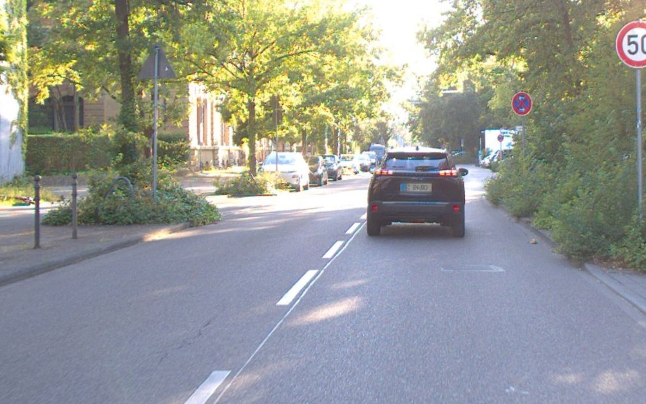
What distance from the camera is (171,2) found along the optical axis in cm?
2582

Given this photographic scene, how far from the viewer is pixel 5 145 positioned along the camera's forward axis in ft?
129

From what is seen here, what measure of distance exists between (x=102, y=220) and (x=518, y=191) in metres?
9.65

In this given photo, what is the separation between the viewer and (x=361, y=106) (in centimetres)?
6814

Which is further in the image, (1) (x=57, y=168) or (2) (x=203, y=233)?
(1) (x=57, y=168)

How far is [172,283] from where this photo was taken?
12298 mm

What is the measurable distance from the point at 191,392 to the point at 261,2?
34.9 meters

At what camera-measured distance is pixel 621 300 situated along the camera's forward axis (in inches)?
410

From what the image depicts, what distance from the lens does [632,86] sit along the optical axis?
20224mm

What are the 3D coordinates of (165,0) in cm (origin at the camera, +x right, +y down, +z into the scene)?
(-351, -428, 2363)

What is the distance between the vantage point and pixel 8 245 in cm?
1703

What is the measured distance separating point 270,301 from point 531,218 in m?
12.3

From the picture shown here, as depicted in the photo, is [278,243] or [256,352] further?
[278,243]

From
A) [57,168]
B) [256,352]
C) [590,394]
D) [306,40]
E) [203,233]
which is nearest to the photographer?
[590,394]

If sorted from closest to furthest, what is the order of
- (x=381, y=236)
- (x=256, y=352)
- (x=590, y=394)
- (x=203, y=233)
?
(x=590, y=394), (x=256, y=352), (x=381, y=236), (x=203, y=233)

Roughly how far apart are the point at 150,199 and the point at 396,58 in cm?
5744

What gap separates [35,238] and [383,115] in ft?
188

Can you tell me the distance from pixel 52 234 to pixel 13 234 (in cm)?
65

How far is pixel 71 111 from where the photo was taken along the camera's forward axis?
78.8 meters

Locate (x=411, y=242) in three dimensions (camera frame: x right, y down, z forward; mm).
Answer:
(1479, 641, 17239)

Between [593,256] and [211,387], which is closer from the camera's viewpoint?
[211,387]

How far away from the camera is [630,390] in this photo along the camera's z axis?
6.58 m

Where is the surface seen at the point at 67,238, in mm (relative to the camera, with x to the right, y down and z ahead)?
(-4293, 563, 18306)
